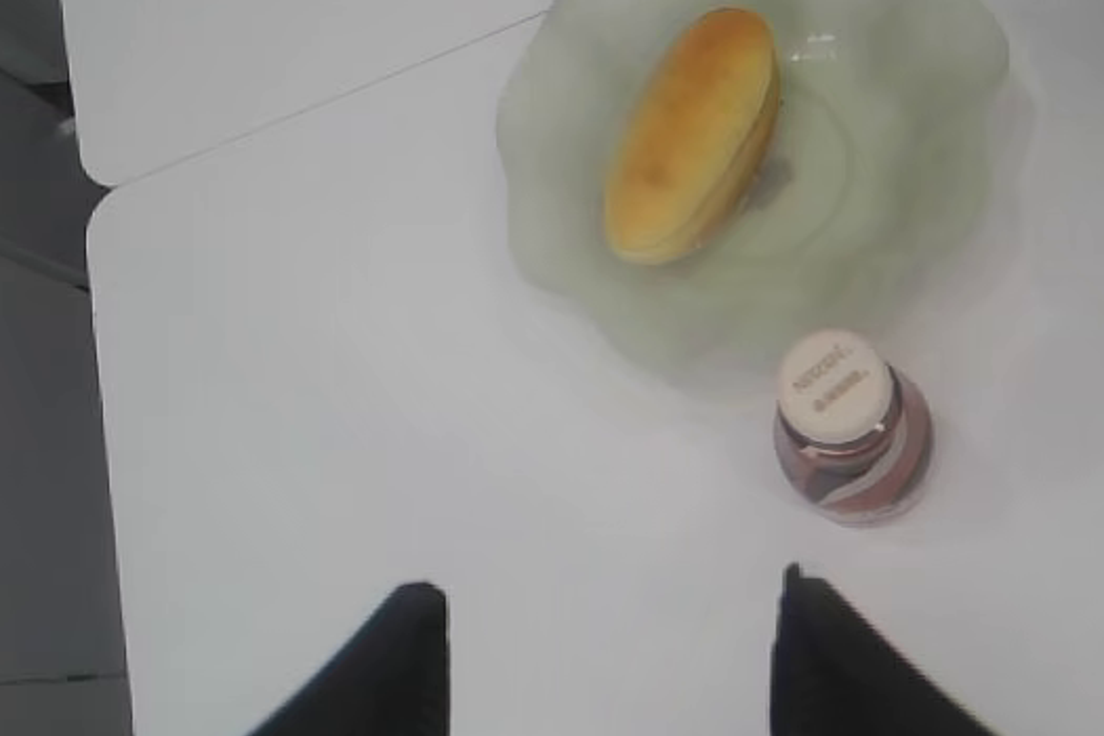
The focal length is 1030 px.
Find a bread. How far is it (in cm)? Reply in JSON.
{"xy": [703, 123], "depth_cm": 43.6}
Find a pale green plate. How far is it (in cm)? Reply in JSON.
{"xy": [894, 59], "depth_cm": 46.1}
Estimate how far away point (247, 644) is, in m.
0.523
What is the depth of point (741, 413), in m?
0.470
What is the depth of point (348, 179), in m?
0.563
